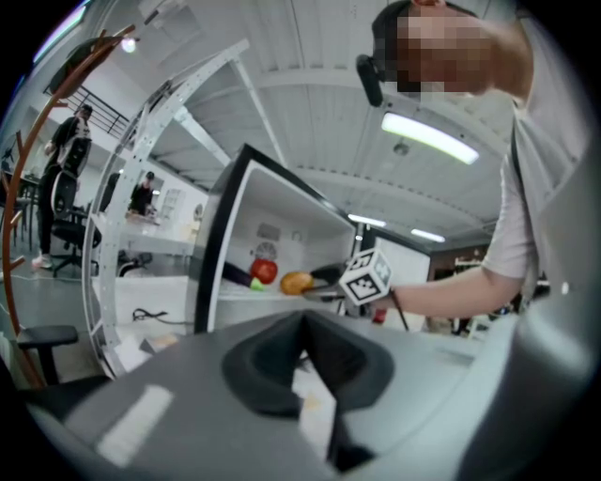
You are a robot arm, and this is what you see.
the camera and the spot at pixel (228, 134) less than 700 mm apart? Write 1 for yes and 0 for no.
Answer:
0
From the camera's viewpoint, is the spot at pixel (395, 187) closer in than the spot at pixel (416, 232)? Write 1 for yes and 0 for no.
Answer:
1
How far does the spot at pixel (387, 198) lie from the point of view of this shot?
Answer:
2940 mm
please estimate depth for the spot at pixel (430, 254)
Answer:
507 mm
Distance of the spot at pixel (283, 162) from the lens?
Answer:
1160 mm
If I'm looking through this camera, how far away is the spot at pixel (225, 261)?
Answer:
351 mm
